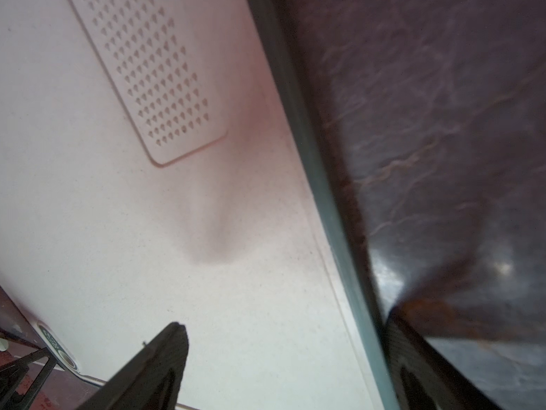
Is the board at [95, 213] at less than 5 centimetres from the camera?
Answer:
no
Is the point at [253, 26] at less than 9 centimetres from the camera?
Answer:
yes
Is the point at [76, 359] at less than 50 centimetres from the camera?
Answer:
yes
Is the point at [223, 337] at less than 6 centimetres from the camera?
Answer:
no
Is the point at [498, 329] at less than 20 centimetres from the camera?
Answer:
yes
Is the point at [144, 106] at less than 15 centimetres from the camera?
Answer:
yes
Not the pixel distance, the real one: how far is the point at [223, 337] from the point at [545, 60]?
Answer:
Approximately 15.5 centimetres.
